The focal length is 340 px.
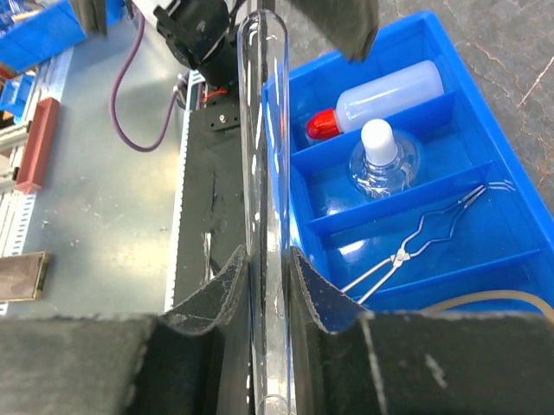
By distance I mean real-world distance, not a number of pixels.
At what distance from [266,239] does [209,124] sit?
1.430 ft

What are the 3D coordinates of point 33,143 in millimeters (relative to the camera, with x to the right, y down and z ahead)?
(-478, -129, 662)

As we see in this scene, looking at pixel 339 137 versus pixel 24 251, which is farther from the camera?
pixel 24 251

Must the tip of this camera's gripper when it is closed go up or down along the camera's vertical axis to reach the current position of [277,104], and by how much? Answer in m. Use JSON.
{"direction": "up", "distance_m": 0.056}

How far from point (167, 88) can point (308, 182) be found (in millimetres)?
342

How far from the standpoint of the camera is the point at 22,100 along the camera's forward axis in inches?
30.99

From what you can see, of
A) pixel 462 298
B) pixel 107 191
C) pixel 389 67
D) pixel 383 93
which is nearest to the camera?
pixel 462 298

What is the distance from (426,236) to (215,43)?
0.36 meters

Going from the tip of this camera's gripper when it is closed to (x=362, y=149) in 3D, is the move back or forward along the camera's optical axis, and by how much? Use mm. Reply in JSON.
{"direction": "forward", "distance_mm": 195}

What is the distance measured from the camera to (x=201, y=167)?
1.645ft

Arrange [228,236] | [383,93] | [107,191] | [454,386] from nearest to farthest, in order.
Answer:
[454,386], [383,93], [228,236], [107,191]

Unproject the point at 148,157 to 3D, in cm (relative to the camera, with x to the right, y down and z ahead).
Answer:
(-20.9, -8.3, 55.6)

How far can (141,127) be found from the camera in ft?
1.93

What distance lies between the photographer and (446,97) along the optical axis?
331 millimetres

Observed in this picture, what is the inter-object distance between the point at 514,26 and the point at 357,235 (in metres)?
0.30

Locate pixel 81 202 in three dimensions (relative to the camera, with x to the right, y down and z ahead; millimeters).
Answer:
(-337, -10, 585)

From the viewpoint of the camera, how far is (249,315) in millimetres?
116

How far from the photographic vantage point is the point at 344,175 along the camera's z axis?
0.40m

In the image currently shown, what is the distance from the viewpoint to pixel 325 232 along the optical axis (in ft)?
1.22

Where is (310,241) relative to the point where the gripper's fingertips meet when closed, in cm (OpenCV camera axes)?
(3.7, 1.3, 19.1)

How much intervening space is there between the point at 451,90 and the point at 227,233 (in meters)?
0.30

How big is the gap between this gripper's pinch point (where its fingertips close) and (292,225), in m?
0.17

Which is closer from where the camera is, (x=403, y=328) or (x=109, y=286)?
(x=403, y=328)

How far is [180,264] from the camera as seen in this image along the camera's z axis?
46.0 cm

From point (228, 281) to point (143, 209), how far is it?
46.3cm

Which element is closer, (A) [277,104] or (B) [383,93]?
(A) [277,104]

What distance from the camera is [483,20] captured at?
1.328 feet
